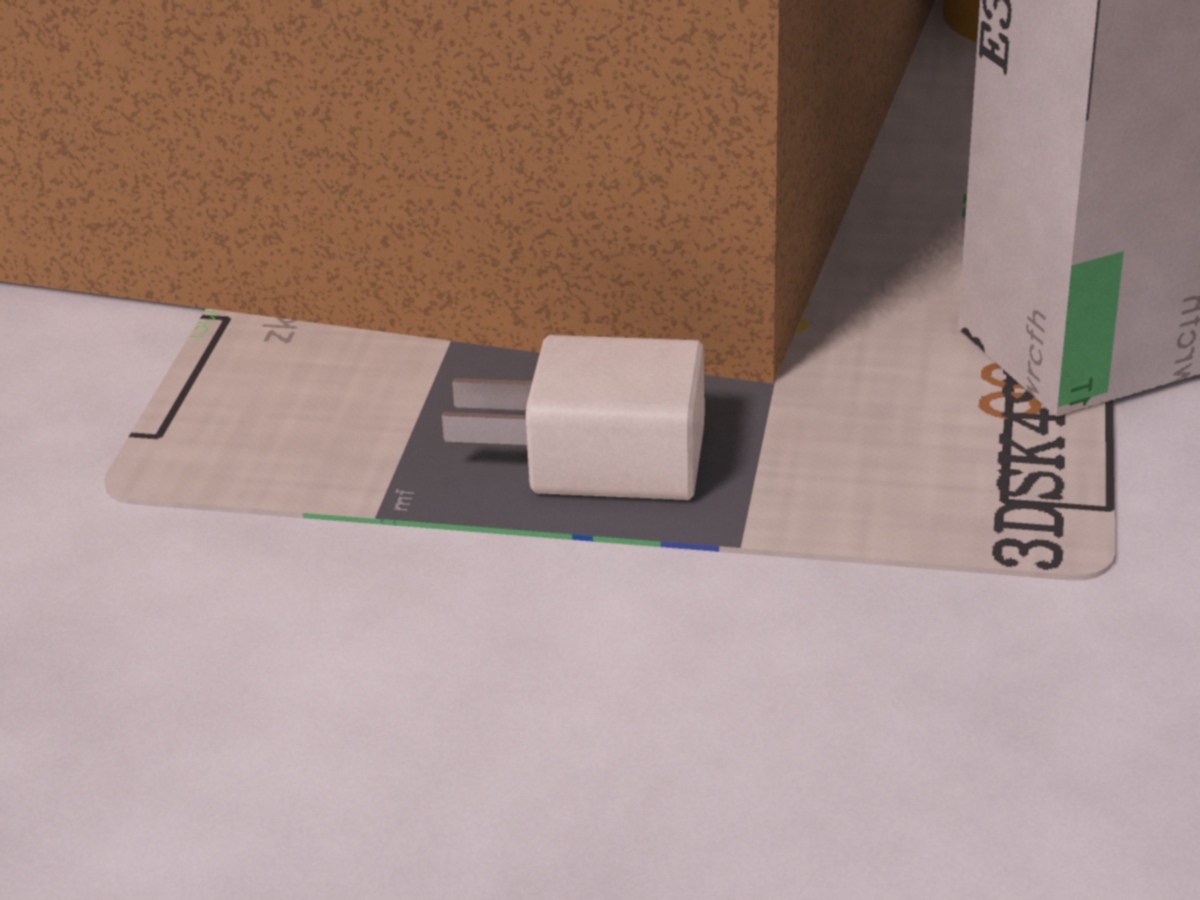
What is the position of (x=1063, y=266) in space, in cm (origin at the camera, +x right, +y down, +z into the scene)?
(9.4, -3.7, 46.7)

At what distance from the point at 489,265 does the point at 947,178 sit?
0.442 ft

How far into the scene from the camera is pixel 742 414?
491 mm

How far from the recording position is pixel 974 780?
0.398 m

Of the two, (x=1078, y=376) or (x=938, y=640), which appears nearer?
(x=938, y=640)

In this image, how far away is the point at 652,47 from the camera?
18.22 inches

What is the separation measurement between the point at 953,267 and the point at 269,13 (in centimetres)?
17.0

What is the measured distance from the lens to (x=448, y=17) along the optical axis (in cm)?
47.2

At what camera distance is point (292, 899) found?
0.379 metres

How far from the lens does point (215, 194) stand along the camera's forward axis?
515 millimetres

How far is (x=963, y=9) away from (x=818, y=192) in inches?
5.63

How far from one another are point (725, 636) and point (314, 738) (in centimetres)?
7.9

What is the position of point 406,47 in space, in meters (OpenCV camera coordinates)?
(-0.040, -0.084, 0.479)

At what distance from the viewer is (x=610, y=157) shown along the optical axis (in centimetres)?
48.0

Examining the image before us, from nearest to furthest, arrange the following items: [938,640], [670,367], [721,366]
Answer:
[938,640], [670,367], [721,366]

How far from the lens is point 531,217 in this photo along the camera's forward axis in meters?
0.494

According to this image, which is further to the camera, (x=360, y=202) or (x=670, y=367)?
(x=360, y=202)

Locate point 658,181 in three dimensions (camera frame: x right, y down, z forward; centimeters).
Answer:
(1.2, -5.6, 48.0)

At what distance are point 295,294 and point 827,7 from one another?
136mm

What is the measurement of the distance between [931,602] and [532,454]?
85 mm

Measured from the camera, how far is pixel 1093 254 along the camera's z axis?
465 mm

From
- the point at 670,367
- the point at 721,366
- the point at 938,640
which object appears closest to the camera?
the point at 938,640

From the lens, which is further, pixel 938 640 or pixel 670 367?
pixel 670 367
